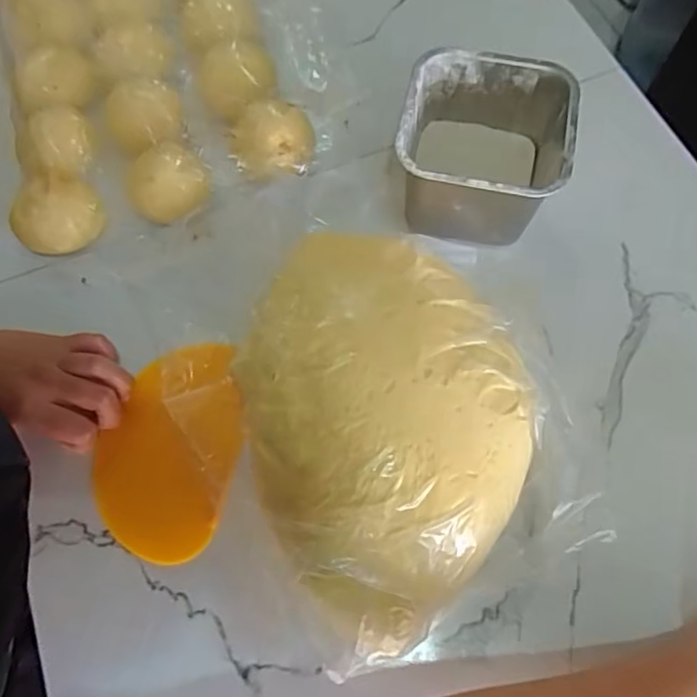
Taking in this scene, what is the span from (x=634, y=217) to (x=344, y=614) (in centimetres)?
37.2

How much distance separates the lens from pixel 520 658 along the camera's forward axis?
0.35 metres

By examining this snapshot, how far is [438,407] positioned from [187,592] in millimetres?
200

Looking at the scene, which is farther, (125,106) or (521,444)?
(125,106)

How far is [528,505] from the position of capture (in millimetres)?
367

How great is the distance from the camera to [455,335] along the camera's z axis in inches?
14.24

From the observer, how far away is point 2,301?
44.5cm

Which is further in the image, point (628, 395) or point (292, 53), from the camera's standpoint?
point (292, 53)

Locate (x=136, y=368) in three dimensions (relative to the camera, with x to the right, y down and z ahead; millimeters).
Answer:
(-155, 15, 415)

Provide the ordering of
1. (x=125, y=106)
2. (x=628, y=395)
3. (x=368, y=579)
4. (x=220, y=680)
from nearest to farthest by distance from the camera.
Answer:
(x=368, y=579)
(x=220, y=680)
(x=628, y=395)
(x=125, y=106)

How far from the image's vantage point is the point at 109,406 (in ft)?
1.27

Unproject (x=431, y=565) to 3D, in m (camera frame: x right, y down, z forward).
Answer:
(0.046, 0.122, 0.317)

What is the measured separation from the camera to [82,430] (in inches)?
14.85

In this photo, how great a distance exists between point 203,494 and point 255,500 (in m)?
0.05

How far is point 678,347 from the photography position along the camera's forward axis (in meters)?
0.43

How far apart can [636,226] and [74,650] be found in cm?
50.5

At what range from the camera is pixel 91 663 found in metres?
0.35

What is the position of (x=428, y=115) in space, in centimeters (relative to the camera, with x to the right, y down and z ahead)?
(6.5, -19.1, 46.5)

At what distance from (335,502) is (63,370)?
0.684 feet

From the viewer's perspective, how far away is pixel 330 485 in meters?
0.33

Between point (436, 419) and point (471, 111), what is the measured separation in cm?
26.4

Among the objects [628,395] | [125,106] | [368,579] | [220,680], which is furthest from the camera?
[125,106]

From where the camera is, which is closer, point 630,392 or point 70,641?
point 70,641
